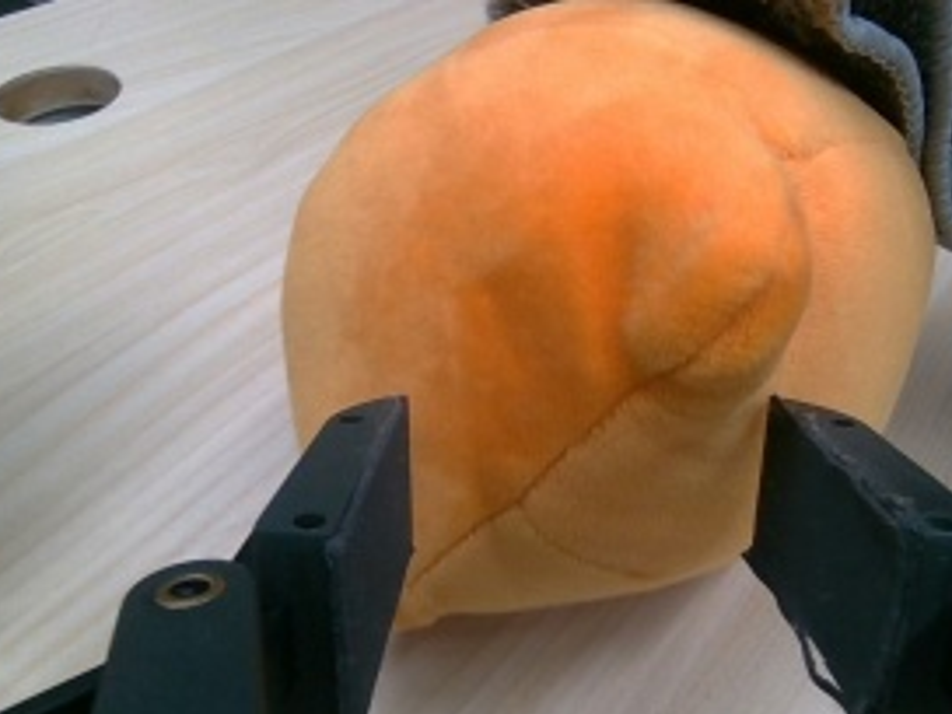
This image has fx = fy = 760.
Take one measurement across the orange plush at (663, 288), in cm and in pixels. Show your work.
True size ≈ 12.2 cm
Edges: (287, 345), (931, 248)
Size in the image = sqrt((931 - 287)^2 + (345 - 248)^2) = 651 px
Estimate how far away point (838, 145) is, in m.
0.124
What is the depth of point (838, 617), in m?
0.084
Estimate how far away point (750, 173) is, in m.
0.113
